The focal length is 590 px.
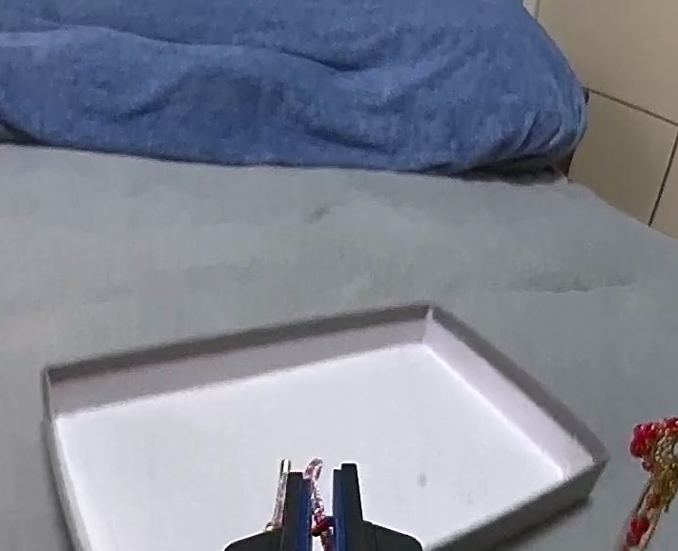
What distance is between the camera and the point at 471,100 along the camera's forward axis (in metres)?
1.024

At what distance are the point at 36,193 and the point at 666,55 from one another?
1.623m

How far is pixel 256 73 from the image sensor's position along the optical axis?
3.125 feet

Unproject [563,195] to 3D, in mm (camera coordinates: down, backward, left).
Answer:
(-154, -1028, -413)

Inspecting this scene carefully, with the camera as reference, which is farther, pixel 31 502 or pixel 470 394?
pixel 470 394

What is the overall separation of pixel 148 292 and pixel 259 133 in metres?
0.543

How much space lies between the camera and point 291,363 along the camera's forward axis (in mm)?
402

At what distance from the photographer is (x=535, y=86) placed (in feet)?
3.424

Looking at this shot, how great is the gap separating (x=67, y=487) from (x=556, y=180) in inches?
42.47

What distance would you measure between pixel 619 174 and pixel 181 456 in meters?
1.706

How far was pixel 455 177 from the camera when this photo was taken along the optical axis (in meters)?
1.033

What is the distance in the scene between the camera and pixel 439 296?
1.862 feet

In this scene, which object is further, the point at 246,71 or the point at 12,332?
the point at 246,71

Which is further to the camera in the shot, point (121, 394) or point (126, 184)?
point (126, 184)

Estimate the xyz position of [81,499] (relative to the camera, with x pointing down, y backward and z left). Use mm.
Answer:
(113, -268, 134)

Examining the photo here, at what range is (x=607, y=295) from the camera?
0.654 meters

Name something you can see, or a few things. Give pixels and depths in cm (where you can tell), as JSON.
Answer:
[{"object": "rumpled blue blanket", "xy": [211, 78], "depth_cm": 92.5}, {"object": "shallow white tray", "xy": [525, 417], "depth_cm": 38.1}, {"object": "pink cord bracelet", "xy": [316, 493]}]

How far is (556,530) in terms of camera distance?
30.5cm
